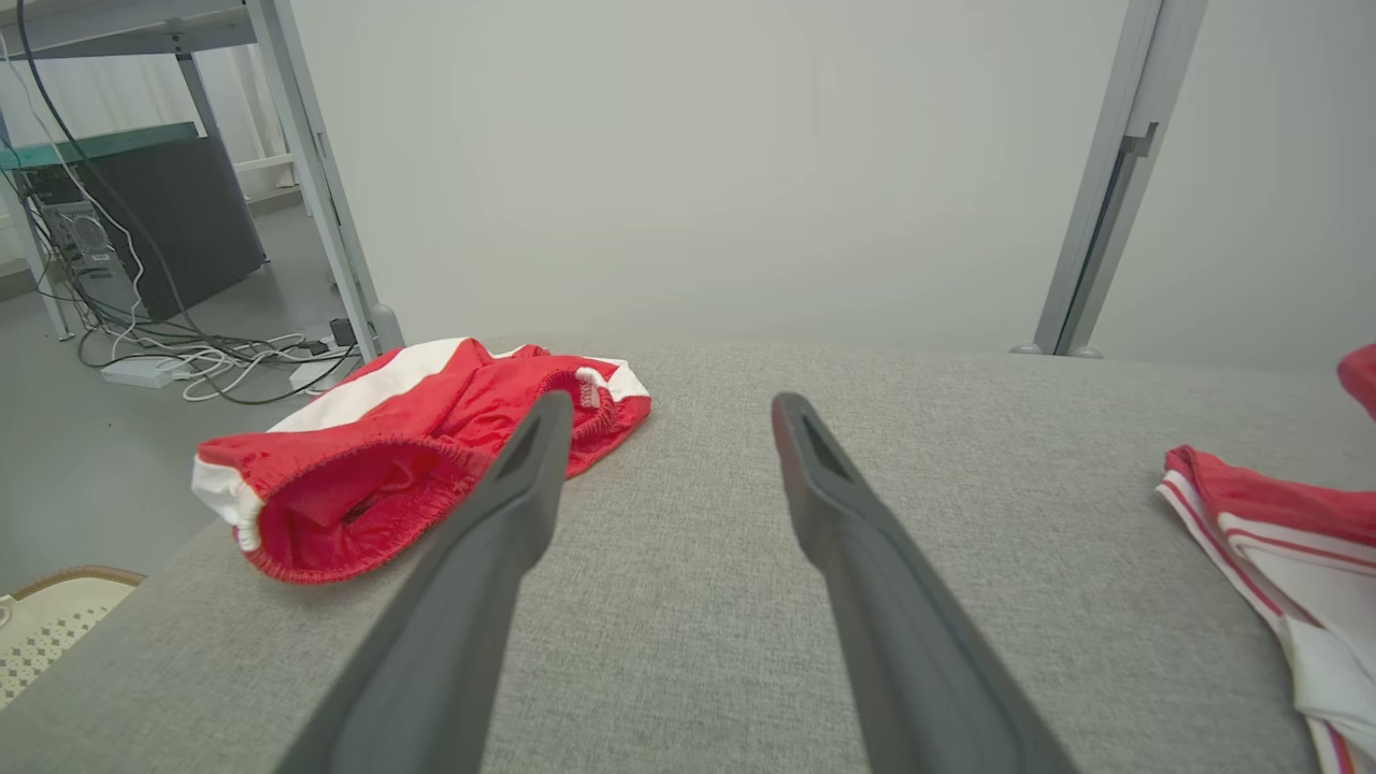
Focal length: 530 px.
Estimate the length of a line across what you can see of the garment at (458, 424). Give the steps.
Physical span ~ 21.1 cm
Edge pixels: (233, 529), (600, 359)
Span in the image = sqrt((600 - 233)**2 + (529 - 359)**2) = 404 px
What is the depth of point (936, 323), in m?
0.682
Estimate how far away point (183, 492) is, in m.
0.923
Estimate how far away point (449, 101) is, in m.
0.684
